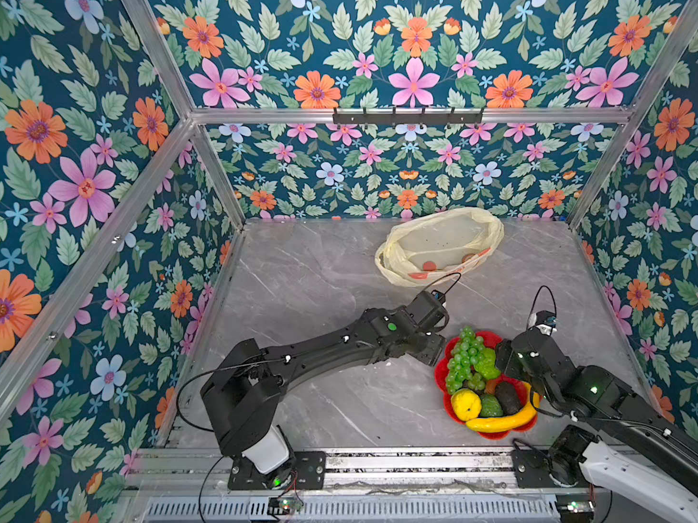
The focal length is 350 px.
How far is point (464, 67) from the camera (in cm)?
86.7
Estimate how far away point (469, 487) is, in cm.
73.6
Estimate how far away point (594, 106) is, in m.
0.951
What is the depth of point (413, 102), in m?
0.939
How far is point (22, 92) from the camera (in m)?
0.543
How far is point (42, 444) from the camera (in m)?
0.576
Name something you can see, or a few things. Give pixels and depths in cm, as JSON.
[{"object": "aluminium base rail", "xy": [421, 471], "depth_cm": 76.6}, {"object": "black hook rail", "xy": [393, 118], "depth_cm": 94.2}]
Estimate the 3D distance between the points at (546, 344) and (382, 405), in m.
0.439
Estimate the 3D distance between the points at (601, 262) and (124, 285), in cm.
131.3
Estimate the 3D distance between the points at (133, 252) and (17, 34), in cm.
41.4
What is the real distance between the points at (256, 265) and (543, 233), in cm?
96.2
